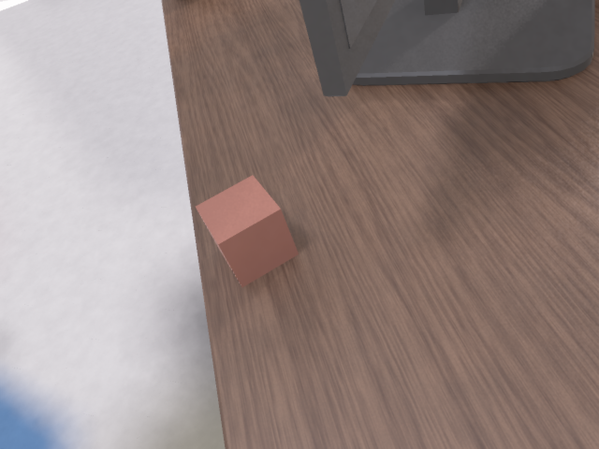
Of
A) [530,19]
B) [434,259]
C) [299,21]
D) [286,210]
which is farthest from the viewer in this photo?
[299,21]

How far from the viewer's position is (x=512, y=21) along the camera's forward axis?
0.352 metres

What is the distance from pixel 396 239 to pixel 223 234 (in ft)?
0.287

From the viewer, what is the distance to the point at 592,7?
1.118ft

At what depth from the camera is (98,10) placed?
11.605 ft

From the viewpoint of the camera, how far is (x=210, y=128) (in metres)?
0.377

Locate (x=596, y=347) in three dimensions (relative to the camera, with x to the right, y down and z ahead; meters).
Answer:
(0.115, 0.047, 0.194)

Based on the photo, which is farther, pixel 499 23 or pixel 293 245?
pixel 499 23

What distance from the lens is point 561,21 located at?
337mm

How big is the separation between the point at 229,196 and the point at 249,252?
0.032m

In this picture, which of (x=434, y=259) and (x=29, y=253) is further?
(x=29, y=253)

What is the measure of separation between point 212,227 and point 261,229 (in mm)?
24

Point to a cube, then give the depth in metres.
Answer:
(248, 229), 0.241 metres

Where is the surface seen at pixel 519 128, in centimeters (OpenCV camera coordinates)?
(12.7, -5.5, 29.0)

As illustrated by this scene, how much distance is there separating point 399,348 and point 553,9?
0.278 metres

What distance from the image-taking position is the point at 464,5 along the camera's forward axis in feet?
1.269

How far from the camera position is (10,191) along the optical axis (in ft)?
6.993

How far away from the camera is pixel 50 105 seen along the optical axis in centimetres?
263.8
